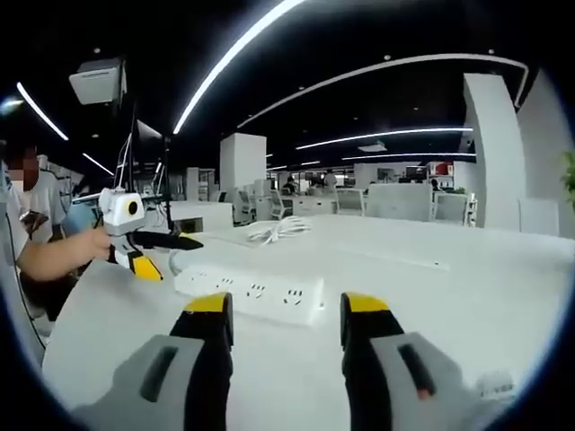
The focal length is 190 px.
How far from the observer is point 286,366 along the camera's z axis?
0.122 meters

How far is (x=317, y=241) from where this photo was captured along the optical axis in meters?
0.544

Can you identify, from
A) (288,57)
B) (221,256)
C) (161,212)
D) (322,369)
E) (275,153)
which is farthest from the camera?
(275,153)

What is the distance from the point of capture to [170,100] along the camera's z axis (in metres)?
2.671

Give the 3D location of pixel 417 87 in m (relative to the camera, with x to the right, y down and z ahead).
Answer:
(2.181, -2.115, 2.068)

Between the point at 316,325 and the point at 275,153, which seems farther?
the point at 275,153

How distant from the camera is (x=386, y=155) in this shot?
434.9 cm

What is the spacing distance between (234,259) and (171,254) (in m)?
0.173

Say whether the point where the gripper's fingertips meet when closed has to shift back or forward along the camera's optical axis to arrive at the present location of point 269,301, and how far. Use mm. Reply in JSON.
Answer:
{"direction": "forward", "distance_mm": 72}

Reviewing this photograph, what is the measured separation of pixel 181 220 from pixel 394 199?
2.090 meters

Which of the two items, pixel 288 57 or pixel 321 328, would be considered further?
pixel 288 57

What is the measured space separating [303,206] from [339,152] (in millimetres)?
2590

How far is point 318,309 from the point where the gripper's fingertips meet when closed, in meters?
0.106

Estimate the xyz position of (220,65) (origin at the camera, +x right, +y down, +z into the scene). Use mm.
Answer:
(-875, -1964, 1816)

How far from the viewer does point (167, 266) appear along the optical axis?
32.6 centimetres

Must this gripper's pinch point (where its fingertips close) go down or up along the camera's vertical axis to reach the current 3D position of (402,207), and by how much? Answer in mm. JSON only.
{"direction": "up", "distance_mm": 93}

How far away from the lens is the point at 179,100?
9.022 feet

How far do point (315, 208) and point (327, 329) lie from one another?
2717mm

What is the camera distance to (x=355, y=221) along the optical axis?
0.908 m

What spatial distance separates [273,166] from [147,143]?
4.089m

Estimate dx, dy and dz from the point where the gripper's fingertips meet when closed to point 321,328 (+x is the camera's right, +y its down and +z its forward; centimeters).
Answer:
(2.5, 6.6, 4.5)

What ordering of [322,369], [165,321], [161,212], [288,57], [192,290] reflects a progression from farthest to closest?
[288,57]
[161,212]
[192,290]
[165,321]
[322,369]

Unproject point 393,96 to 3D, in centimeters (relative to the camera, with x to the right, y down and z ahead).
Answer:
(195.7, -214.8, 257.0)

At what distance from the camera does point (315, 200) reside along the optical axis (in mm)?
2894

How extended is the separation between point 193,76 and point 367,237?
3.284 metres

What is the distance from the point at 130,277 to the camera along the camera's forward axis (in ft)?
0.803

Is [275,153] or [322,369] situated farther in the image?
[275,153]
